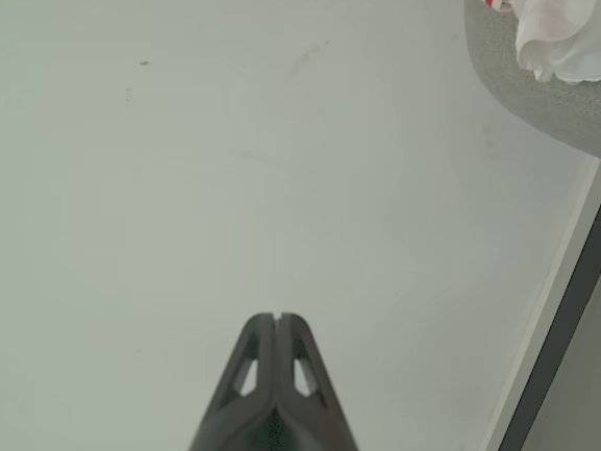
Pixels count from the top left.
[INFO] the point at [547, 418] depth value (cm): 75
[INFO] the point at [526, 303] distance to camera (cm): 69
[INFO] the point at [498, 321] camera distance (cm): 70
